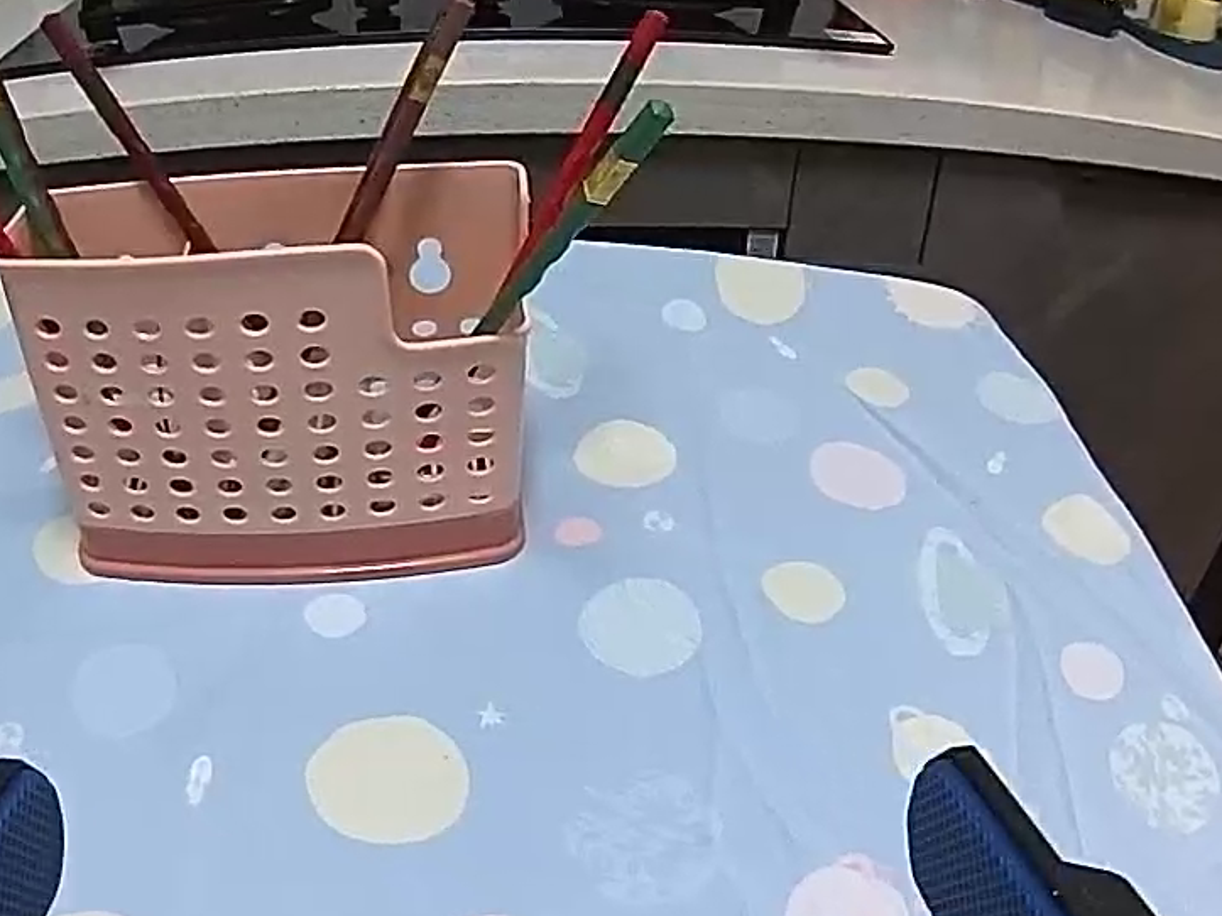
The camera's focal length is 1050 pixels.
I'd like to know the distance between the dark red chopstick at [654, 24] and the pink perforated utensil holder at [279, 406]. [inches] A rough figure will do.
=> ~7 inches.
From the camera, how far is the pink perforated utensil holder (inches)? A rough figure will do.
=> ~14 inches.
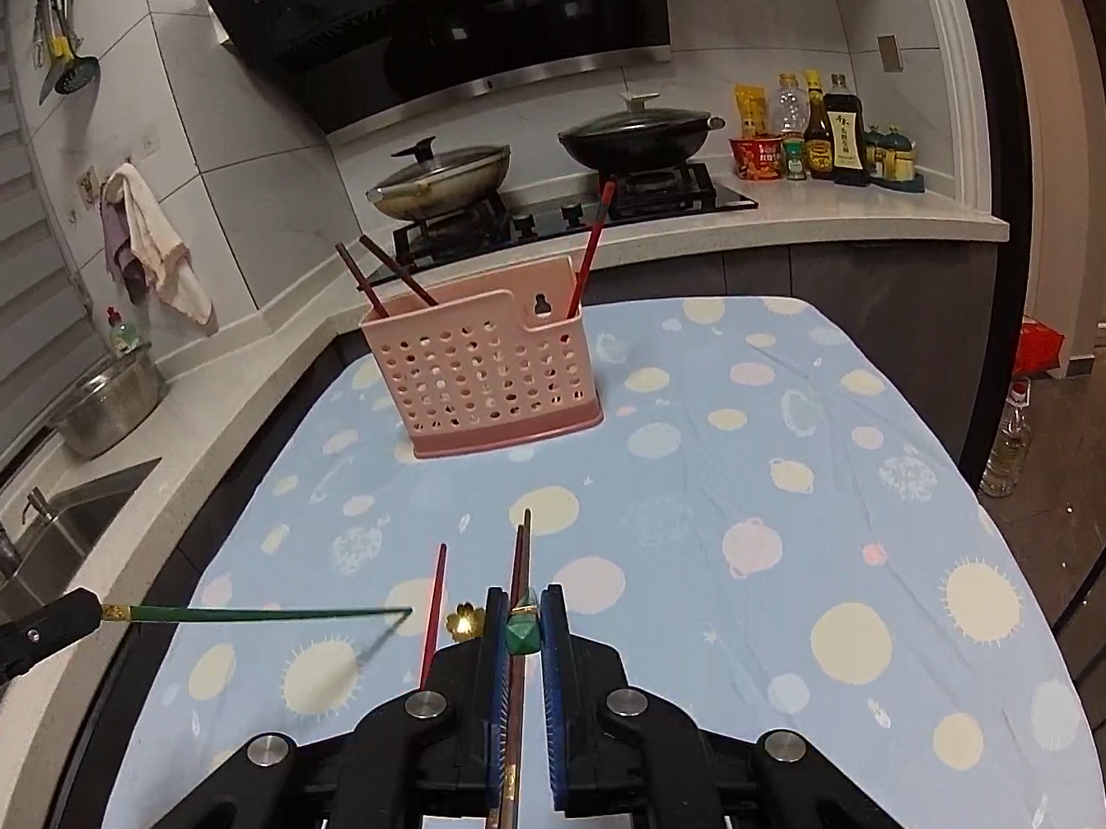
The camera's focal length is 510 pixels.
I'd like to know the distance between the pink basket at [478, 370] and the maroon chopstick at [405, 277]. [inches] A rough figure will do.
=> ~4 inches.
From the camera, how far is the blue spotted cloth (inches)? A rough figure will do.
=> ~12 inches.
